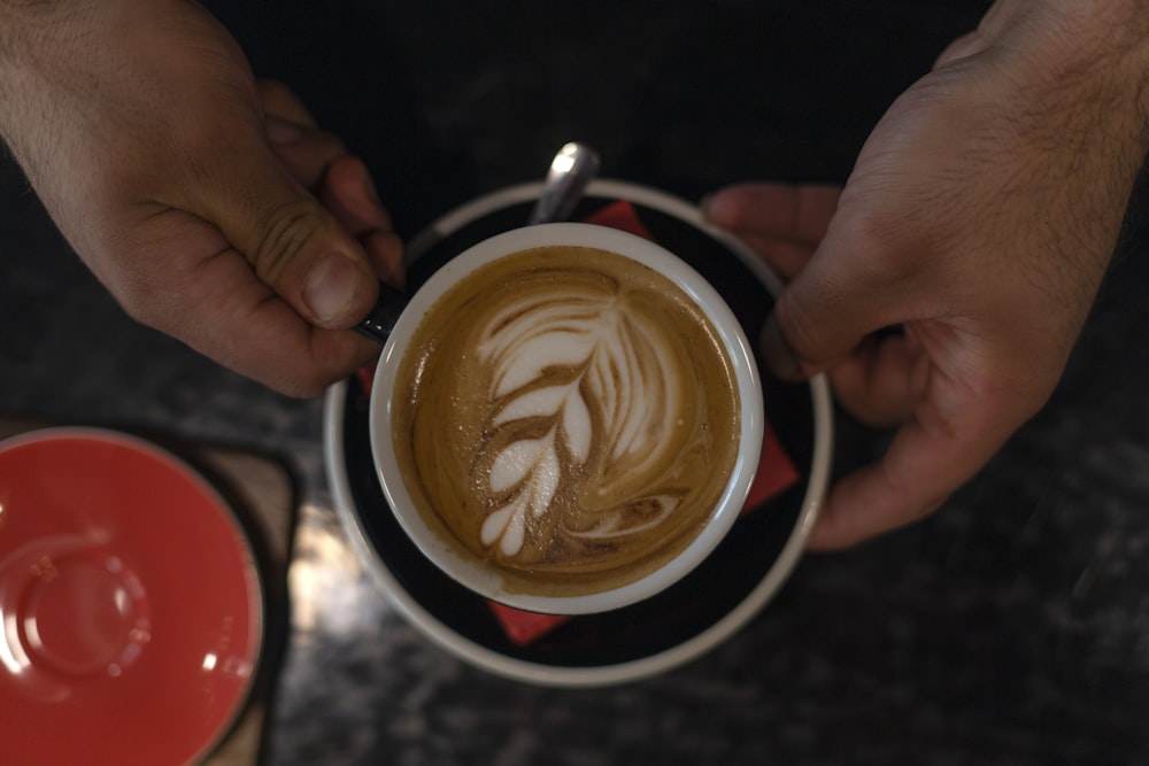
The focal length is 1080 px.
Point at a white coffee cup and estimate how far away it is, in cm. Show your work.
Location: (473, 564)
Edge pixels: (373, 395), (760, 436)
Span in the image = √((760 − 373)² + (436 − 395)²) = 389 px
True span ≈ 10.2 cm
Distance = focal length × true span ÷ span in the image = 1080 × 10.2 ÷ 389 = 28.3 cm
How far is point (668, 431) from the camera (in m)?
0.293
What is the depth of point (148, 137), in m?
0.282
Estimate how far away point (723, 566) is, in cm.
32.8
